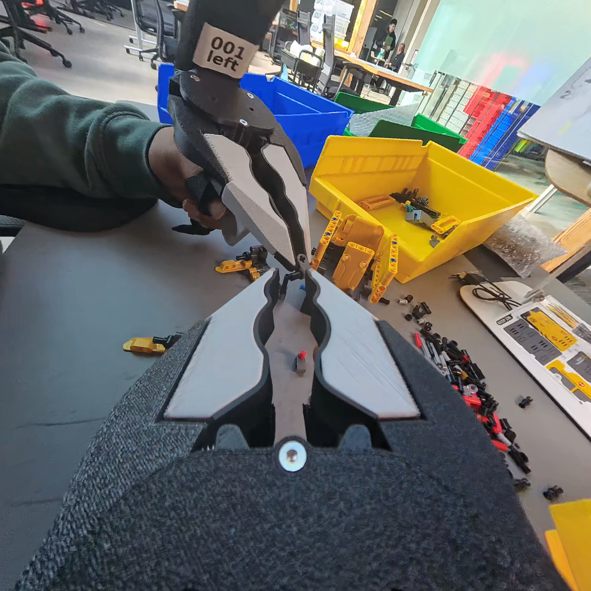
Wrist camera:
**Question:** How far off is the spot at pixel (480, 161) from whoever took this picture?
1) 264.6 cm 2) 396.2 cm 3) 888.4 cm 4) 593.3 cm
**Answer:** 2

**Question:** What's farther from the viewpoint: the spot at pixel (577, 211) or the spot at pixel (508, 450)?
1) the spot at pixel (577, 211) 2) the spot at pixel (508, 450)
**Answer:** 1

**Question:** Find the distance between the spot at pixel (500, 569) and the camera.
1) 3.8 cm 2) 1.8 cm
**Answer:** 1

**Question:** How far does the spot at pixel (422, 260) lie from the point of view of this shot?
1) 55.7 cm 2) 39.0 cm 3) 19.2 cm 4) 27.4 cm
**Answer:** 4

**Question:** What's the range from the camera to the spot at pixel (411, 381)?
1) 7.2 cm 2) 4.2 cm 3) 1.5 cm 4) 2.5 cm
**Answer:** 1

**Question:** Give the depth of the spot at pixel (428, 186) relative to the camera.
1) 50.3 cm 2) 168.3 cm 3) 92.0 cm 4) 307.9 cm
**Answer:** 1

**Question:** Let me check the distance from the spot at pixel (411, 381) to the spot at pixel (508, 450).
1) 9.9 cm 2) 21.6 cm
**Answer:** 2

